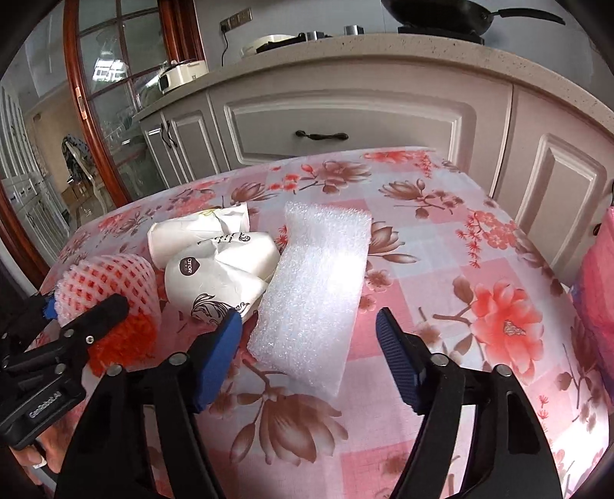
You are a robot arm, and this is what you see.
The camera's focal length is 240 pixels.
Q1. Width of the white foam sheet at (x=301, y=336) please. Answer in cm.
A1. 5.0 centimetres

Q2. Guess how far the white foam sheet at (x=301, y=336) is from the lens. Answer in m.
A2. 0.113 metres

